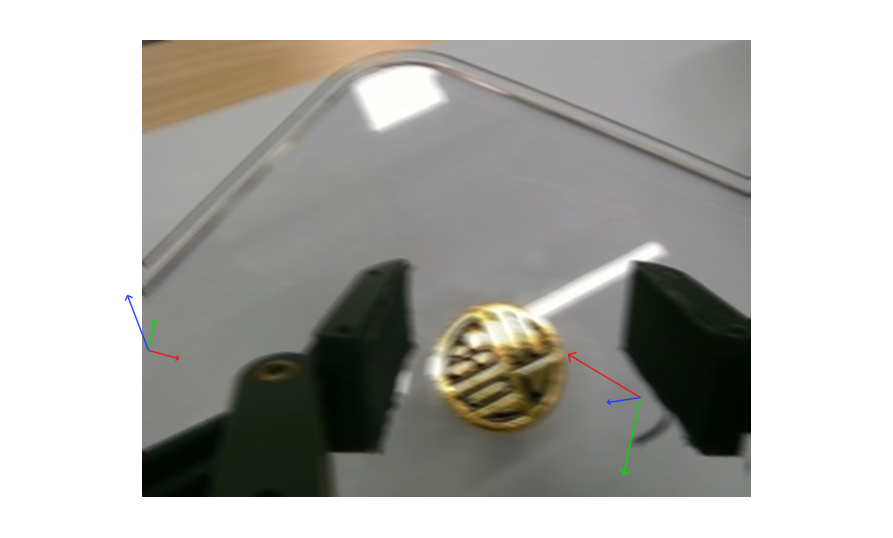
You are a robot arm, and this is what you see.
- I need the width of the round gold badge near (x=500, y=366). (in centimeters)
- 4.2 centimeters
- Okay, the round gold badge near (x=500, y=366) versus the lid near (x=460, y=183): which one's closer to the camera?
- the round gold badge
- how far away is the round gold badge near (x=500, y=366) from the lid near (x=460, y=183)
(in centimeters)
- 8.0 centimeters
